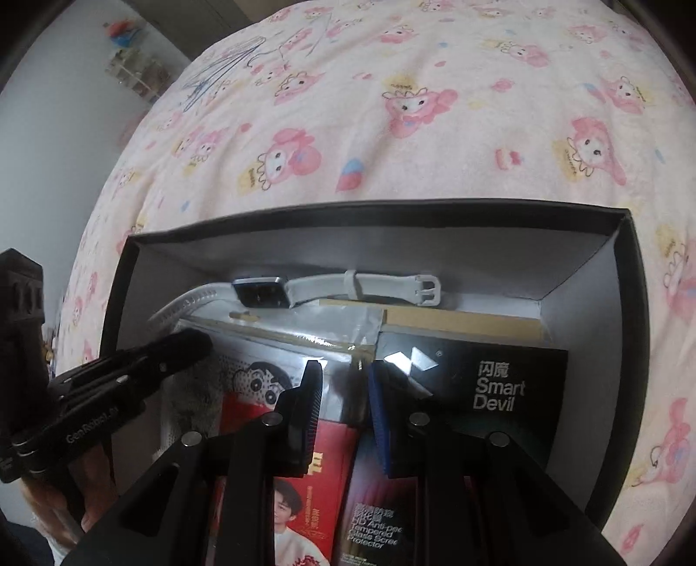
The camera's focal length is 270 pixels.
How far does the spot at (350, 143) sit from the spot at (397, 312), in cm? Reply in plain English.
Roughly 16.7 cm.
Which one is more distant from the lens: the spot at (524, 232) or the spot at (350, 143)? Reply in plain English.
I think the spot at (350, 143).
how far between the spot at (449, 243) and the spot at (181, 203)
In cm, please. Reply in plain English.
About 36.7 cm.
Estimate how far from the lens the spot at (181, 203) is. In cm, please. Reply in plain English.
31.5 cm.
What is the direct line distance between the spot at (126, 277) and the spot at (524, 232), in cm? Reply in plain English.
Approximately 25.6 cm.
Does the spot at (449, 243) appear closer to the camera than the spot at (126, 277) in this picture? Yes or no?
yes
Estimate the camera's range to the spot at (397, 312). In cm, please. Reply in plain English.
15.3 cm.
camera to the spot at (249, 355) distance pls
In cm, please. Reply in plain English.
Estimated at 16.2 cm.
